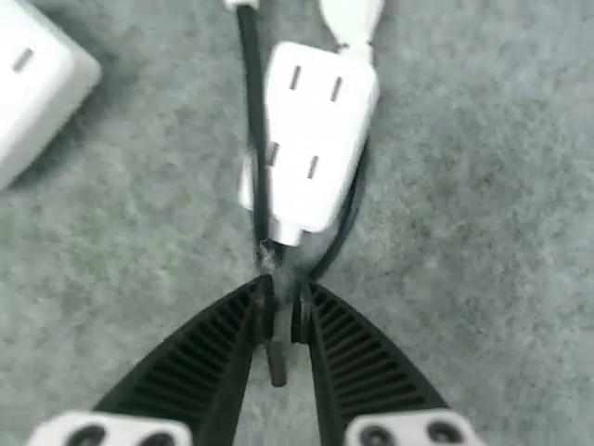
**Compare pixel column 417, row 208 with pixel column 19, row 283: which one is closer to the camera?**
Pixel column 19, row 283

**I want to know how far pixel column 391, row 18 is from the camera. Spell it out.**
One hundred forty-nine millimetres

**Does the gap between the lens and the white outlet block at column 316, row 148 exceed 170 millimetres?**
No

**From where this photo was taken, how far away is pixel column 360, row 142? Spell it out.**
One hundred thirty-five millimetres

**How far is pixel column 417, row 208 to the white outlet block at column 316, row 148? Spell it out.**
Fifty-five millimetres

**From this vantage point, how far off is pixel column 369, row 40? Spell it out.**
One hundred forty millimetres

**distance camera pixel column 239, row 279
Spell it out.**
One hundred forty-nine millimetres

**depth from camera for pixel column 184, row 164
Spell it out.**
One hundred forty millimetres

